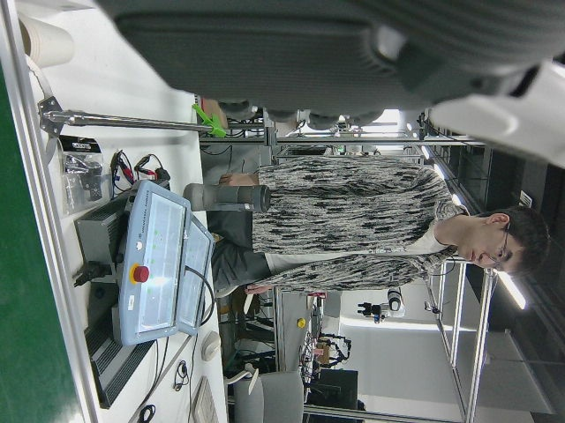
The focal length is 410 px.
What distance is point [62, 176] from the camera at?
(a) 39.6 cm
(b) 67.8 cm
(c) 23.2 cm
(d) 116.1 cm
Answer:
b
Depth reading at point [169, 375]?
(a) 408.8 cm
(b) 207.0 cm
(c) 104.8 cm
(d) 53.1 cm
Answer:
c
delta depth point [293, 103] vs point [494, 19]?
(a) 2.7 cm
(b) 3.8 cm
(c) 1.9 cm
(d) 5.3 cm
Answer:
b
